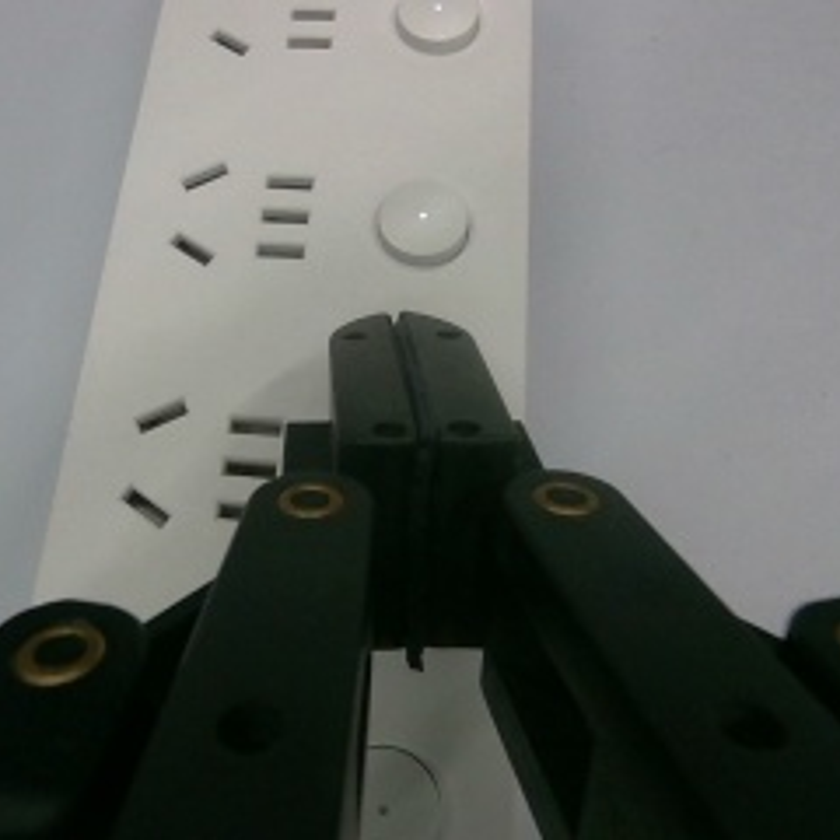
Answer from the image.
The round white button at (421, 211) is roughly 1.4 cm across.
